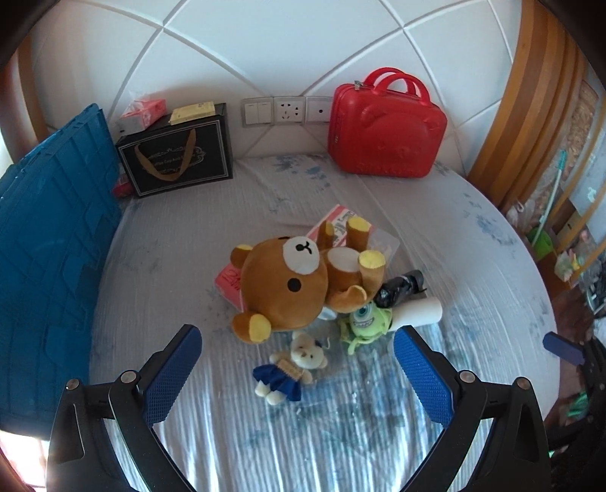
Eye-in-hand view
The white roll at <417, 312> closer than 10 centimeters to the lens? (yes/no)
No
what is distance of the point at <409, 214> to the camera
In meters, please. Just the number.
0.515
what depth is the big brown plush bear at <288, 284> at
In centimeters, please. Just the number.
24.6
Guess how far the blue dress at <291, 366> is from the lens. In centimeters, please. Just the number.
29.0
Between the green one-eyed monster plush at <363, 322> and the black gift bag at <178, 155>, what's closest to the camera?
green one-eyed monster plush
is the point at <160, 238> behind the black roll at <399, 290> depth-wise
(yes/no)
Yes
